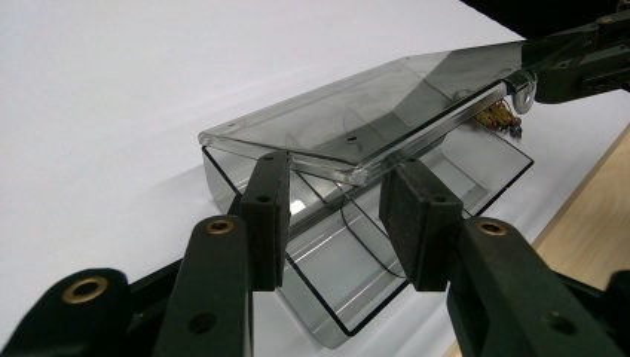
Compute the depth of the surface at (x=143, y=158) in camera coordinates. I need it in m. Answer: 0.220 meters
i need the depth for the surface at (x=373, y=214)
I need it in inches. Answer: 8.8 inches
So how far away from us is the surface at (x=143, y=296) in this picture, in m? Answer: 0.064 meters
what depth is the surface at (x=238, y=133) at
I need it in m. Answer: 0.170 meters
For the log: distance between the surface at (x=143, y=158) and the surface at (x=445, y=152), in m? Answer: 0.232 meters
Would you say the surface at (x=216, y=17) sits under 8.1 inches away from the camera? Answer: No
